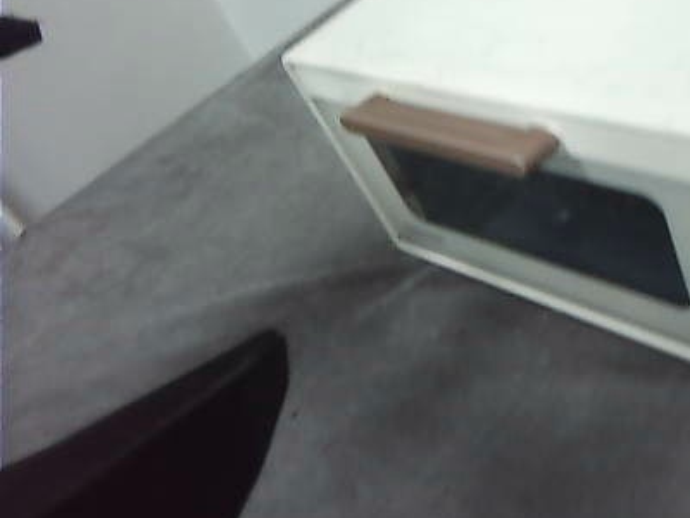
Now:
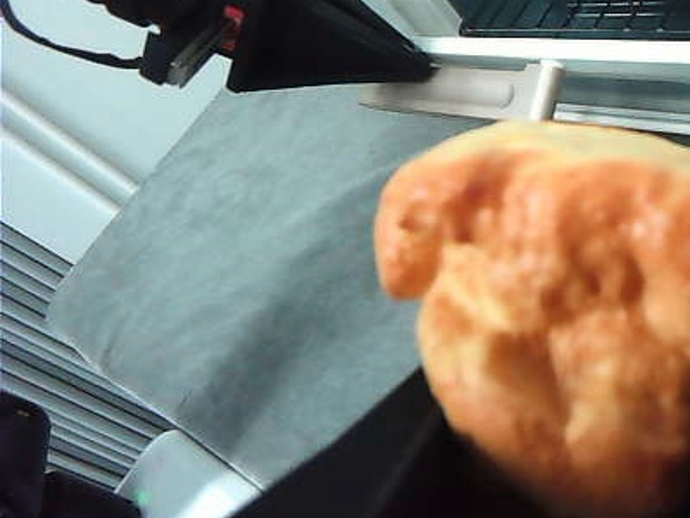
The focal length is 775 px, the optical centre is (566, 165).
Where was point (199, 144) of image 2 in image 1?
[93, 203]
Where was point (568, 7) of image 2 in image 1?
hidden
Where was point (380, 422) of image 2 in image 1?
on the gripper
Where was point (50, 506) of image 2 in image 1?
out of view
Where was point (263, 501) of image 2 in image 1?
on the gripper
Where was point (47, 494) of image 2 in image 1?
out of view
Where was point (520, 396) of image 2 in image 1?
out of view
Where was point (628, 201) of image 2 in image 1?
out of view
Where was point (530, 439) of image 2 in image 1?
out of view
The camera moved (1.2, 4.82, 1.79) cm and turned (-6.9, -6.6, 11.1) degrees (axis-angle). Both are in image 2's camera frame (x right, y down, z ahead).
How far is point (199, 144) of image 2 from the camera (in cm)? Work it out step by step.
In image 1: (93, 203)
Lens distortion: small
Without the rotation = (93, 203) rotated by (6.9, 6.6, -11.1) degrees = (216, 187)
Parallax in y = 187 - 144 = 43 px
Pixels from centre = 187 - 165 = 22 px
Depth = (focal length * move down - pixels from centre * move ahead) / parallax = (775 * 4.82 - 22 * 1.79) / 43 = (3735.5 - 39.38) / 43 = 3696.12 / 43 = 86.0 cm
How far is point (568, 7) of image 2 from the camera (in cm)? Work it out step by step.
In image 1: hidden, so can't triangulate
Depth by eye ~ 59.9 cm
